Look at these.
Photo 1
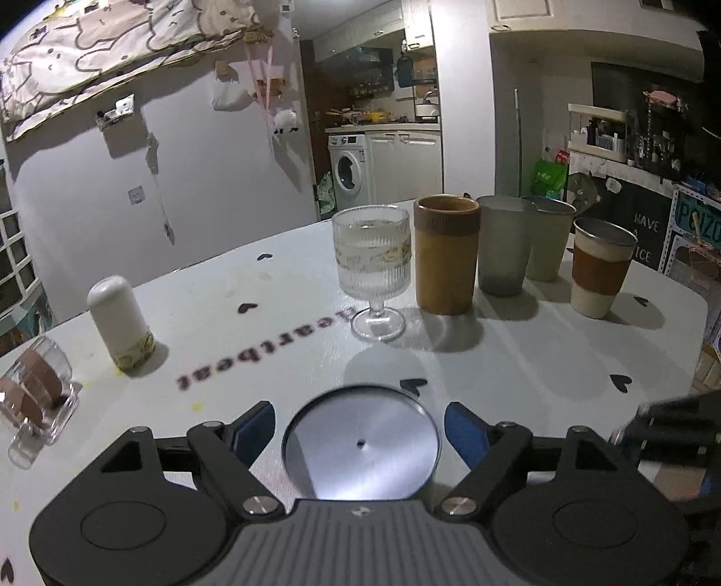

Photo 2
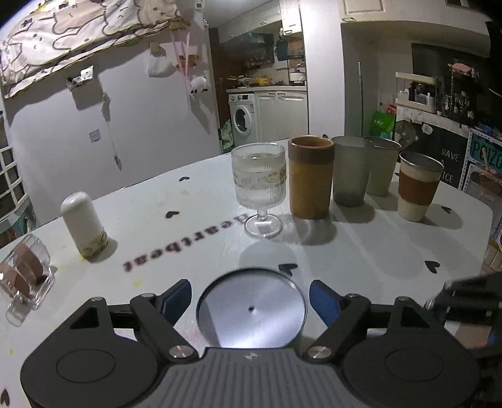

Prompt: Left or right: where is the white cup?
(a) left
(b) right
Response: a

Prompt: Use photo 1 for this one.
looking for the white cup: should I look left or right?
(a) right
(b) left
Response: b

